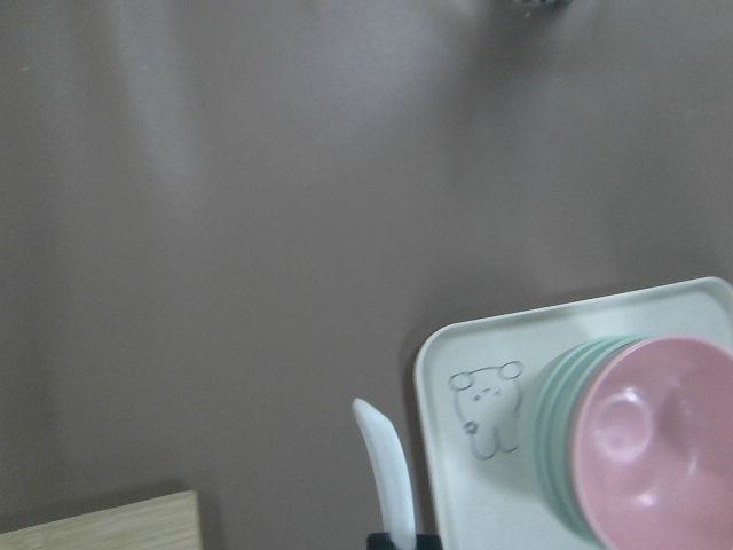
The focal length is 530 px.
Guess how far the spot at pixel (361,187) is from the lens. Measure in millimeters. Number only. 388
Is the spot at pixel (357,68) nearer to the point the photo was taken from than the spoon at (384,464)? Answer yes or no. no
What is the depth value of the spot at pixel (143,261), in millimeters? Number only. 338
So how far away from us is the spot at pixel (80,391) in this picture, in millimeters? Number only. 317
